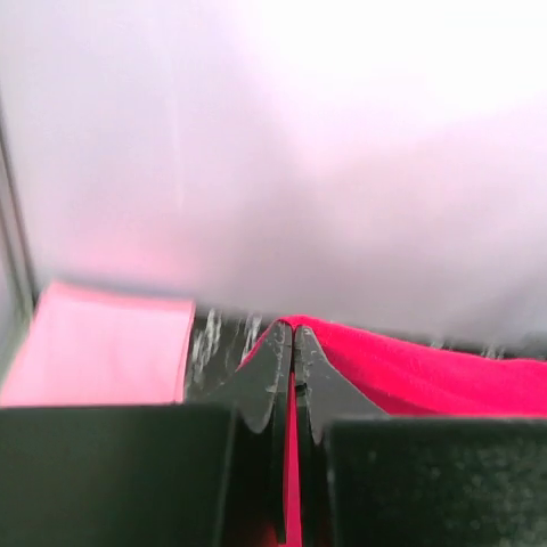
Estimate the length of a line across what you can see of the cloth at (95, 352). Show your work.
Physical size ≈ 24.7 cm
Opposite edges: (24, 343), (185, 365)
Size in the image = √((185 - 24)² + (365 - 343)²) = 162 px
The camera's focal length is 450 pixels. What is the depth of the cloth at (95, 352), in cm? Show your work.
Distance from the camera = focal length × physical size / size in the image = 450 × 24.7 / 162 = 68.6 cm
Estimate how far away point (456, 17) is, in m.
0.49
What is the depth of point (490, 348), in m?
0.95
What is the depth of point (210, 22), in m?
0.48
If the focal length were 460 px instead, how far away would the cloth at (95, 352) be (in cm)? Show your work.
Distance from the camera = focal length × physical size / size in the image = 460 × 24.7 / 162 = 70.1 cm
